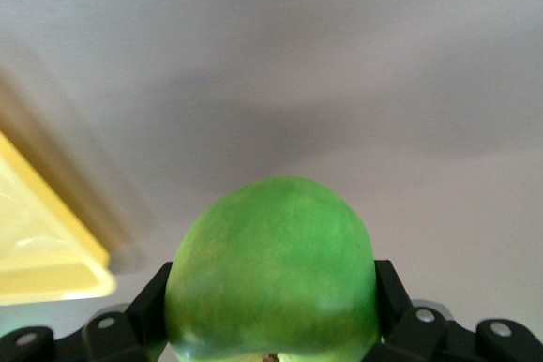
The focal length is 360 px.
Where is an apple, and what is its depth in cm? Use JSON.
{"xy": [272, 281], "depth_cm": 11.2}
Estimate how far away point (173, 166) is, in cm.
30.5
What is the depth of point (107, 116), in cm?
28.2
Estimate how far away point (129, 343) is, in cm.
9.5
